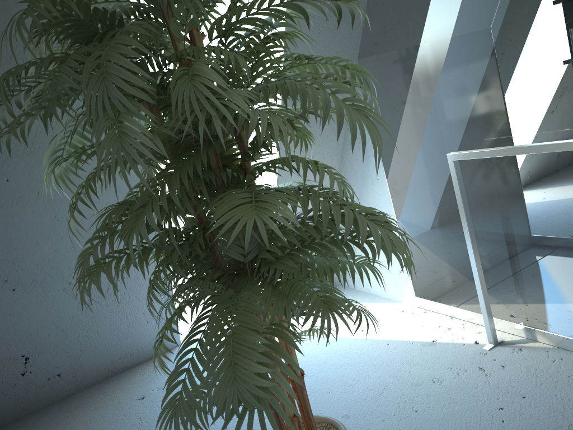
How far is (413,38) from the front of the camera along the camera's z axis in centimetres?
214

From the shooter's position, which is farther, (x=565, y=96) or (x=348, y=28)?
(x=348, y=28)

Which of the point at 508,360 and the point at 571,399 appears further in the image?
the point at 508,360

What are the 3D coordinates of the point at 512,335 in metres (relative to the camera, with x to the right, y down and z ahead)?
(1.00, 0.53, 2.19)

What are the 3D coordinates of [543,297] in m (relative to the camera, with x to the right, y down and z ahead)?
(1.03, 0.33, 2.00)

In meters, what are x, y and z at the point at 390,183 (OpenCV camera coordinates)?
(0.54, -0.16, 2.60)

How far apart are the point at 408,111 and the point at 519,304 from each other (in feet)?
3.22

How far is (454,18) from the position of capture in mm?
1924

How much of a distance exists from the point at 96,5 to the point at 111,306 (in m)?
1.72

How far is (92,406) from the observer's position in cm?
267

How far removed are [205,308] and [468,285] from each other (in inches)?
58.6

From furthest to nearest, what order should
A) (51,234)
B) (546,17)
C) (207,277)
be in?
(51,234)
(546,17)
(207,277)

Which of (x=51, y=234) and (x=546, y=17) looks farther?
(x=51, y=234)

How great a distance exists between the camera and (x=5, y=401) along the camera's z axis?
2.63 m

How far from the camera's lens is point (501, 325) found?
2.24 meters

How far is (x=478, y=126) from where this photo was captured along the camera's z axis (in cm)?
200

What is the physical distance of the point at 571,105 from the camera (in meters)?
1.65

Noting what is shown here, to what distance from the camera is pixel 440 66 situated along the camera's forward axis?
2060mm

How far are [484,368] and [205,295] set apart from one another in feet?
4.35

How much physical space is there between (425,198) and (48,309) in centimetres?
190

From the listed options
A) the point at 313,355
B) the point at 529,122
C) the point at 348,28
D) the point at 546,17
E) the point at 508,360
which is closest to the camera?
the point at 546,17

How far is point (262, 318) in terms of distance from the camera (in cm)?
127

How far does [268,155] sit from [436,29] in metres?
1.09
